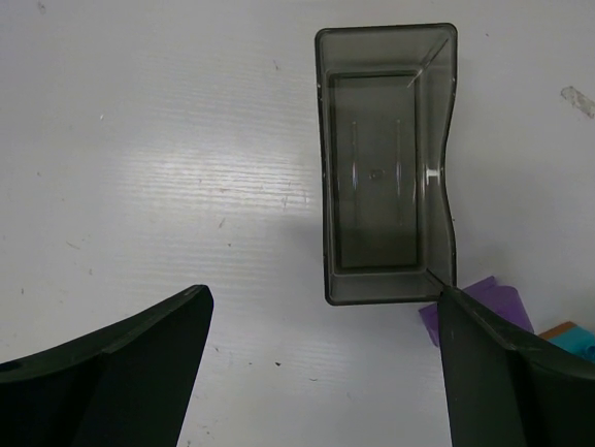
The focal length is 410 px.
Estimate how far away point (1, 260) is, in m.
0.310
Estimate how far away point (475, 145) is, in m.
0.296
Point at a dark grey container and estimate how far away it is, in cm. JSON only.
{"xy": [386, 80], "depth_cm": 28.9}
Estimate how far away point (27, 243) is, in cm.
30.8
